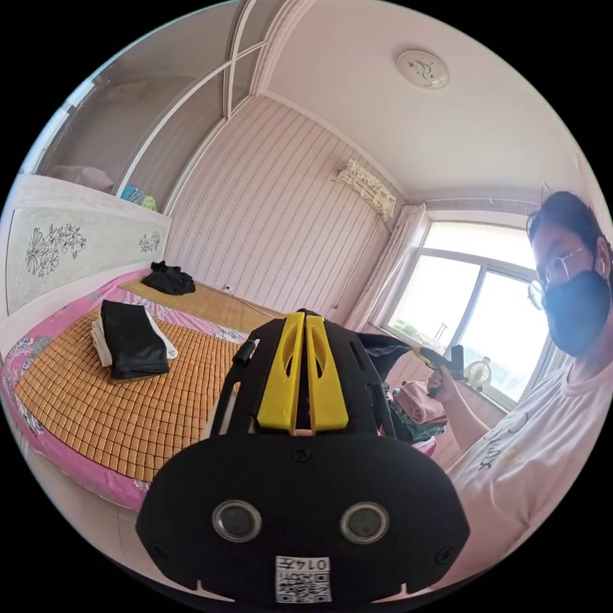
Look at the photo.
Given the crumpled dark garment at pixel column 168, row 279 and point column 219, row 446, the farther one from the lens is the crumpled dark garment at pixel column 168, row 279.
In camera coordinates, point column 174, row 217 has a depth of 138 centimeters.
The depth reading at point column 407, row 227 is 207 centimeters.
